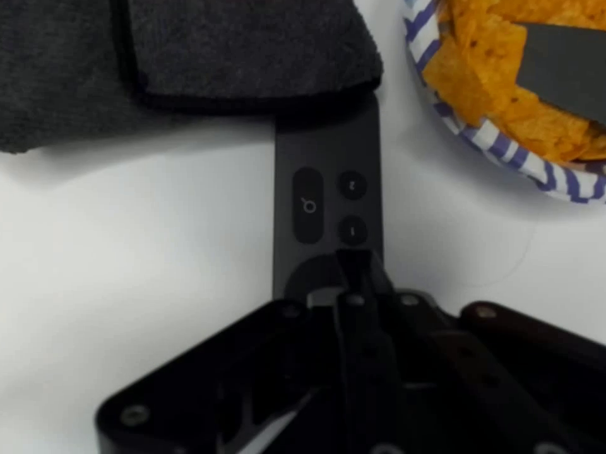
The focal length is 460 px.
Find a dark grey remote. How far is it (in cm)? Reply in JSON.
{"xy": [330, 202], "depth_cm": 19.2}
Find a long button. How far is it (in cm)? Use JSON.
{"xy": [308, 218], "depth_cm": 18.9}
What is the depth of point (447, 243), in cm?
20.3
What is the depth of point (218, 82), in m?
0.164
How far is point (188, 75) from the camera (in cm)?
16.0
